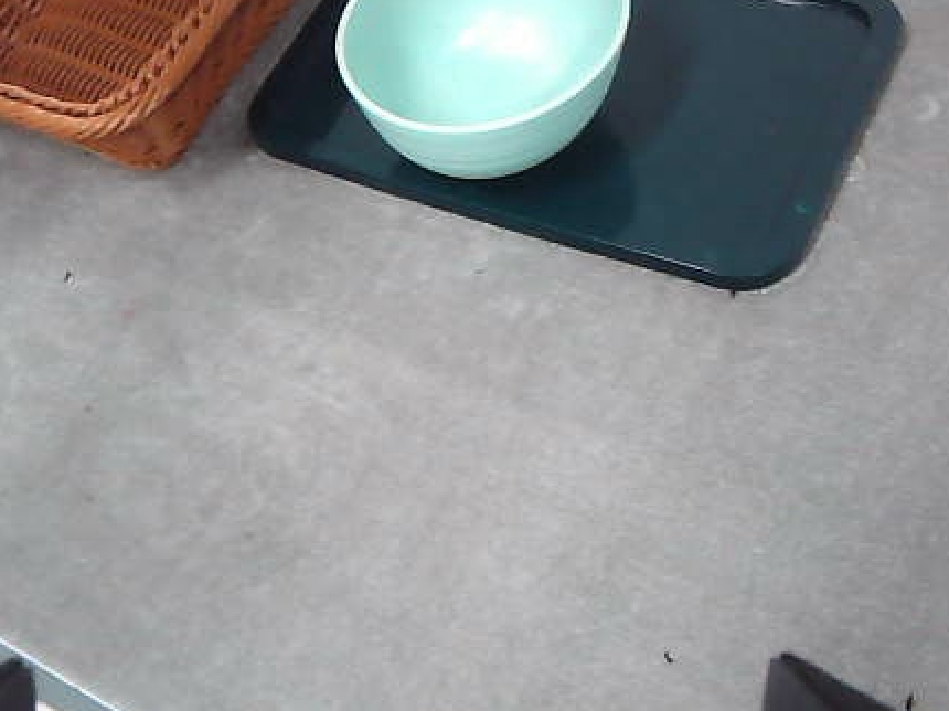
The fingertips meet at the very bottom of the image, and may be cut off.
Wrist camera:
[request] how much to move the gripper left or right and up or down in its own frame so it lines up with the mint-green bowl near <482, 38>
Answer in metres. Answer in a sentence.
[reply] To line the gripper up with the mint-green bowl near <482, 38> in its own frame, it should move 0.038 metres to the right and 0.082 metres up.
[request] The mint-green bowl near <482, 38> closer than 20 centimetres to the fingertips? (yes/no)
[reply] no
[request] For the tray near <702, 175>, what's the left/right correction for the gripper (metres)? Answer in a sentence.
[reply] The lateral offset of the tray near <702, 175> from the gripper fingertips is 0.127 metres to the right.
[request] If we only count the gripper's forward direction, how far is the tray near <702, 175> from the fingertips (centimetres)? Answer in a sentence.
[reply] The forward offset of the tray near <702, 175> from the gripper's fingertips along the tool axis is 32.8 centimetres.
